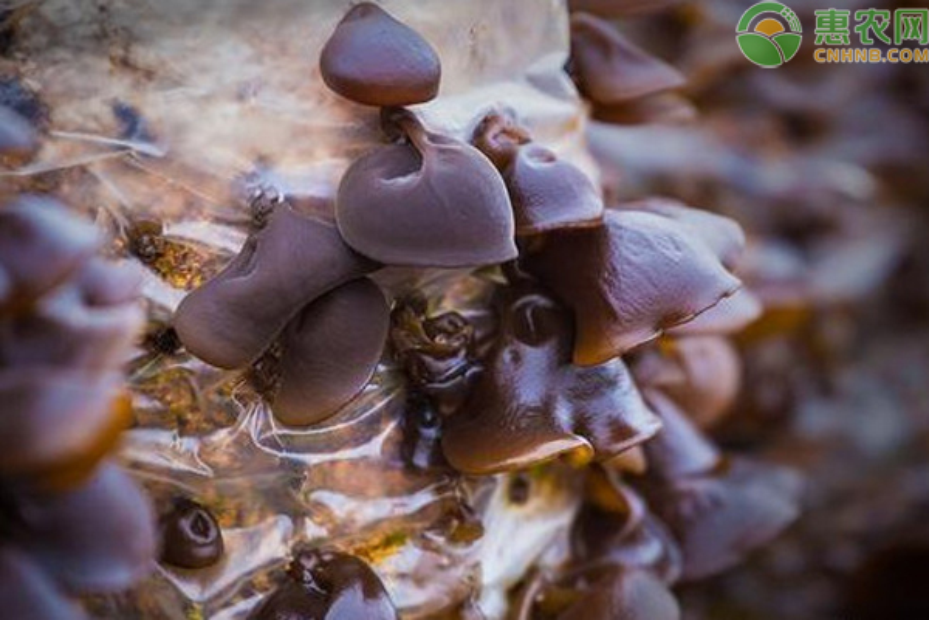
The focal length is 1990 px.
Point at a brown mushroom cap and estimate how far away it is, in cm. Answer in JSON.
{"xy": [542, 396], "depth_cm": 37.2}
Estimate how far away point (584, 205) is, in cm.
36.4
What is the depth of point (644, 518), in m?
0.44
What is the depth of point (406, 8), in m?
0.38
